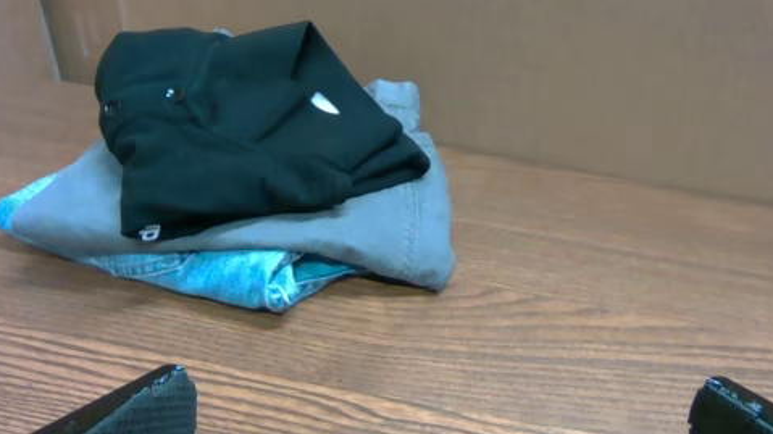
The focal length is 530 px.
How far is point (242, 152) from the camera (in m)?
0.337
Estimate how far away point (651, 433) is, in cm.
30.3
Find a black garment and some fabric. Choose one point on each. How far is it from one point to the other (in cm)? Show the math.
Black garment: at (231, 152), depth ≈ 33.4 cm
Fabric: at (257, 263), depth ≈ 32.3 cm
Offset in the image plane ≈ 7.3 cm
Depth offset = 33.4 - 32.3 = 1.1 cm
Distance = √(offset in the image plane² + depth offset²) = √(7.3² + 1.1²) = 7.4 cm
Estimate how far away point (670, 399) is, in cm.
32.8
